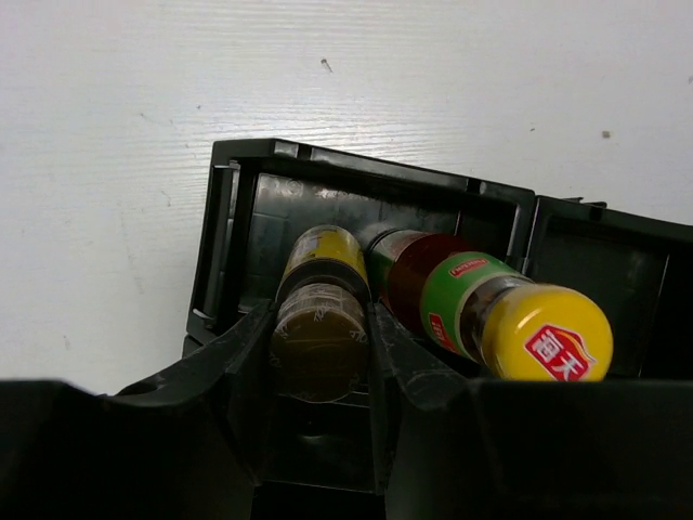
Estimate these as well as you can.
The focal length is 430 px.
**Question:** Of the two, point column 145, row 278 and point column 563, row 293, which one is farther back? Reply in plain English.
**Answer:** Looks like point column 145, row 278.

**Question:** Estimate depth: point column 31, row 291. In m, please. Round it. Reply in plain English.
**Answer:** Roughly 0.28 meters.

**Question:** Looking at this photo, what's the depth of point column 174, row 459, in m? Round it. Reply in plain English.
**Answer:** It's roughly 0.06 meters from the lens.

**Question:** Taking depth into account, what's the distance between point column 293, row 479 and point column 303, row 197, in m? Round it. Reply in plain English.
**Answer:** Just about 0.20 meters.

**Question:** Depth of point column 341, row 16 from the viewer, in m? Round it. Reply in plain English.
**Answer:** I'd say 0.28 meters.

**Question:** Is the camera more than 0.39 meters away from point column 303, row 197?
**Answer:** no

